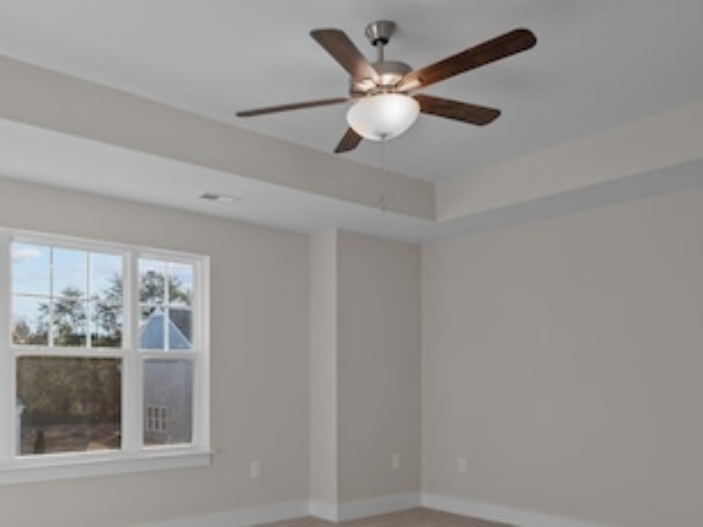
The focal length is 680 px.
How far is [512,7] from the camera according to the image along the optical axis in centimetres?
310

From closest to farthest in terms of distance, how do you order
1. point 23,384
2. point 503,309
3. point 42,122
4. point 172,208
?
point 42,122 → point 23,384 → point 172,208 → point 503,309

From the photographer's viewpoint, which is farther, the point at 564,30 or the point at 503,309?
the point at 503,309

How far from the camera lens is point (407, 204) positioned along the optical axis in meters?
5.37

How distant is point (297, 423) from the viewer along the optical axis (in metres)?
5.48

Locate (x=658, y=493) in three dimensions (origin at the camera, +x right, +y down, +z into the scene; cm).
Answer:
(203, 158, 489)

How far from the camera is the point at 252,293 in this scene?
5.31 meters

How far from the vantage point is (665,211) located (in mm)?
5096

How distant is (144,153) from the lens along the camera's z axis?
145 inches

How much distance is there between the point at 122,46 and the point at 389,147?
2073 millimetres

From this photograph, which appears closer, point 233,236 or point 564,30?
point 564,30

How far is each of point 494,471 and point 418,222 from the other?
6.93ft

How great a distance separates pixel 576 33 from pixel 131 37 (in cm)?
198

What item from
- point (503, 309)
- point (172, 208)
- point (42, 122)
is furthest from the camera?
point (503, 309)

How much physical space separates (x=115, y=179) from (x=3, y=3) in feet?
4.75

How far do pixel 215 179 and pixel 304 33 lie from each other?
1290mm

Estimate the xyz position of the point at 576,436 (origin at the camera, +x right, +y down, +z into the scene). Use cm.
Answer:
(163, 131, 531)

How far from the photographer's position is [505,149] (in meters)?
4.92

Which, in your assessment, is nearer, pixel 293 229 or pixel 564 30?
pixel 564 30

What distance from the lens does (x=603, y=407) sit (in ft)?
17.1

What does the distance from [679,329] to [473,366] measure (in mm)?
1554

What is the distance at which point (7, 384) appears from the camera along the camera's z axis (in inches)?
152

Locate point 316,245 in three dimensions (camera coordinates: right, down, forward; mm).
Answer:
(-323, -138, 5767)
